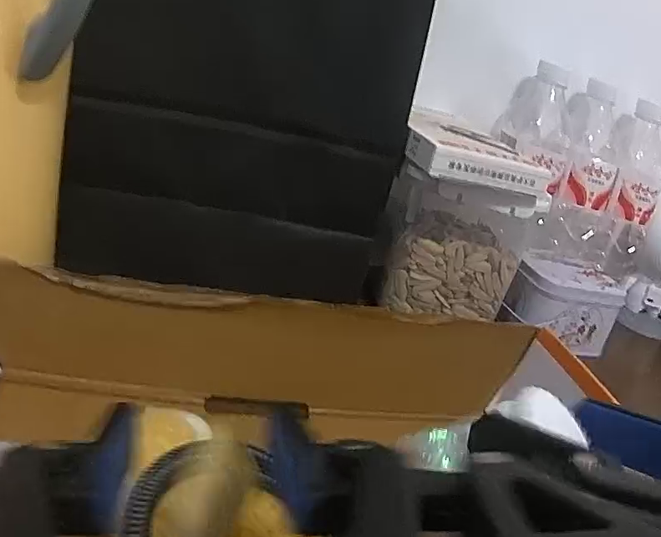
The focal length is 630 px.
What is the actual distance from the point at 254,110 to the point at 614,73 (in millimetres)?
388

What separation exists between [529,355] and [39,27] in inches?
12.50

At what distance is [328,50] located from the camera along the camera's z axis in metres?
0.399

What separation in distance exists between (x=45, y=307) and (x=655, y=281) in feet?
1.971

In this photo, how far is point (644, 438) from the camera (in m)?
0.204

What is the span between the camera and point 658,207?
0.606 metres

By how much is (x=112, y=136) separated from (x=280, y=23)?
13.6 cm

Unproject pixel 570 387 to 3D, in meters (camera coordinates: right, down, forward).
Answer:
(0.136, 0.065, 0.327)

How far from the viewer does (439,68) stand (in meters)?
0.533

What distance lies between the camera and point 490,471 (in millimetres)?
98

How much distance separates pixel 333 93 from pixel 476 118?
0.202m

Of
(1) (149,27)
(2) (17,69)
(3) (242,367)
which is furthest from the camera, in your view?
(1) (149,27)

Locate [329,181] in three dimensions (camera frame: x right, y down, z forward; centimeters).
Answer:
(0.0, -6.0, 43.4)

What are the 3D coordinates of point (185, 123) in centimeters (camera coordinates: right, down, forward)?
(-9.5, -9.8, 40.3)

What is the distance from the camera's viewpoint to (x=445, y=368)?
357mm

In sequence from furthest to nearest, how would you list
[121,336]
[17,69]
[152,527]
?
[121,336], [17,69], [152,527]

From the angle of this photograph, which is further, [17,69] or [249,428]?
[249,428]

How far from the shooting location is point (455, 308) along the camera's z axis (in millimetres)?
481

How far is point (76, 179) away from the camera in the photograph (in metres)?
0.401

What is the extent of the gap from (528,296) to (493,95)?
0.188m

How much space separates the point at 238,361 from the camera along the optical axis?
0.321m

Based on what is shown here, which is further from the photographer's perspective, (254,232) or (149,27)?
(254,232)

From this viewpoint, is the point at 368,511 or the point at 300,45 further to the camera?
the point at 300,45
